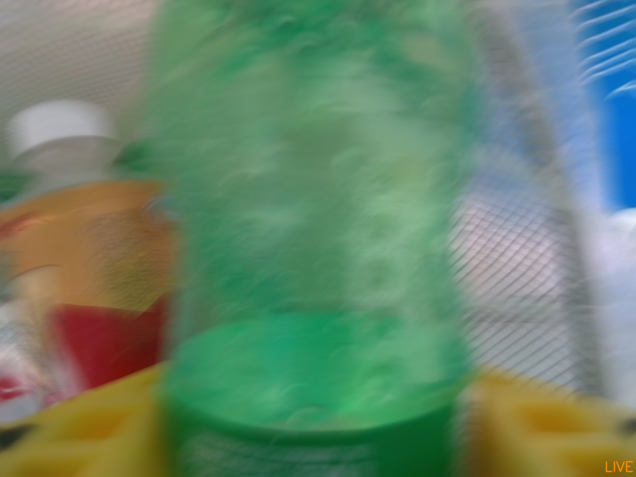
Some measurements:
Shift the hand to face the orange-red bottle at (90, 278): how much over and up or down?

left: 7.2 cm, then up: 0.9 cm

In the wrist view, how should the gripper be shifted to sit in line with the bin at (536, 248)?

right: 7.4 cm, then up: 1.0 cm

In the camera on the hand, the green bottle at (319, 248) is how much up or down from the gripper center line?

up: 4.3 cm

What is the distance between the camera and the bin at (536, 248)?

about 13.5 cm

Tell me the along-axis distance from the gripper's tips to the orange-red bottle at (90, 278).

about 3.3 cm

